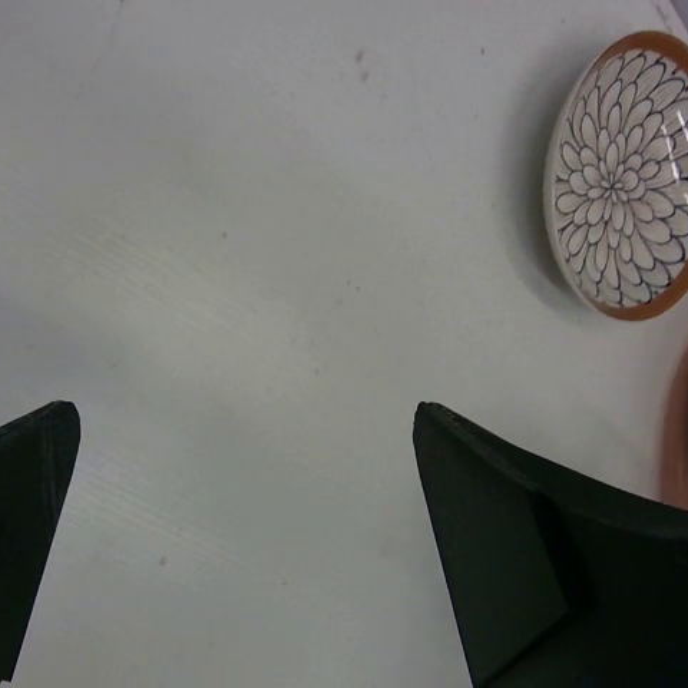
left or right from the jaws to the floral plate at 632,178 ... right
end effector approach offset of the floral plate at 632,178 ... 0.293 m
